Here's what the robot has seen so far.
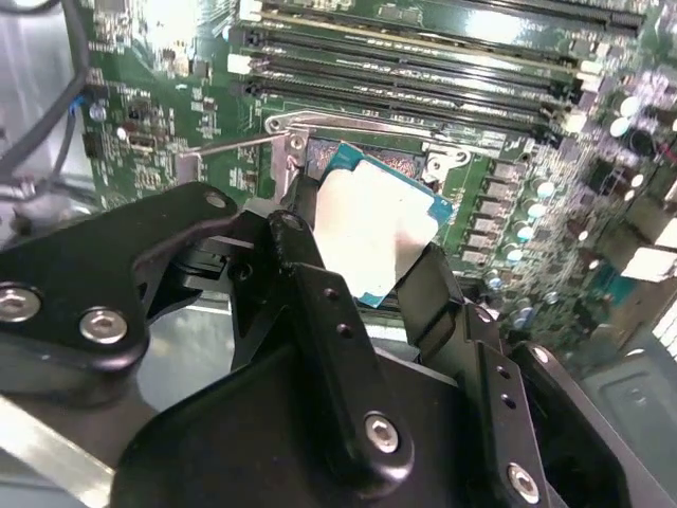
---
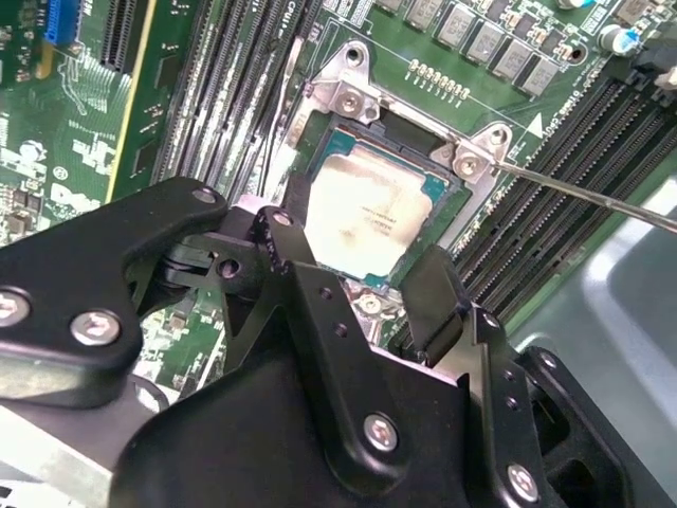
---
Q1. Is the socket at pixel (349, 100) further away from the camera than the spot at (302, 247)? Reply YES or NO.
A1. YES

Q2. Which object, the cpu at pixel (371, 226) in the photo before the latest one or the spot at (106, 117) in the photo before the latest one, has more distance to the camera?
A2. spot at (106, 117) in the photo before the latest one

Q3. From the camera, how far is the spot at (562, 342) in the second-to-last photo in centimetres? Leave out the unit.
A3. 27.9

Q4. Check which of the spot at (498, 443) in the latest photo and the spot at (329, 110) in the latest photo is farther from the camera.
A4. spot at (329, 110) in the latest photo

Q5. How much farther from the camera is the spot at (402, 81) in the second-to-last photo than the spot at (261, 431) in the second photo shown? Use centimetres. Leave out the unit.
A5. 13.1

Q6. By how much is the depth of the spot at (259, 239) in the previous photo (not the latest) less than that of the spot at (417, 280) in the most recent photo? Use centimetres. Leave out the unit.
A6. 3.2

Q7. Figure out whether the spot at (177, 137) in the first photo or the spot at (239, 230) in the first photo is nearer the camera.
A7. spot at (239, 230) in the first photo

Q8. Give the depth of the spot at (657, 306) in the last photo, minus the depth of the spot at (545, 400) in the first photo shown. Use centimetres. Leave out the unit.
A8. 3.7

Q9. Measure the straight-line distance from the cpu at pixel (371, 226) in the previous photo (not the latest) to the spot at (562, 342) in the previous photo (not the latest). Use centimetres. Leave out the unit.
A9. 20.6

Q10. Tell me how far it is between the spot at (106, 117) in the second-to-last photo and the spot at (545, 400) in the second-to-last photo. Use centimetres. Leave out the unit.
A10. 22.4

